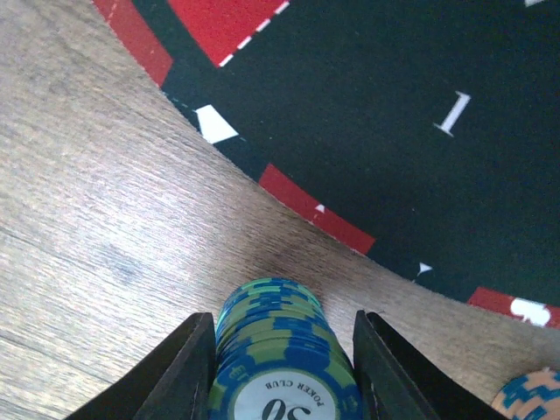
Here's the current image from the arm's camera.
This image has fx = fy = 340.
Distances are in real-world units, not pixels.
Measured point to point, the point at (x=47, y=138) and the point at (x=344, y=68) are 9.9 cm apart.
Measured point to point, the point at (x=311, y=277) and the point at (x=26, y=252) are 10.2 cm apart.
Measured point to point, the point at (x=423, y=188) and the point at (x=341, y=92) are 4.1 cm apart.
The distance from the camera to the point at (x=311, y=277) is 12.2 cm.
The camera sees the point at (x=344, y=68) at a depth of 10.5 cm.
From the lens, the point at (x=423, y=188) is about 11.2 cm away.
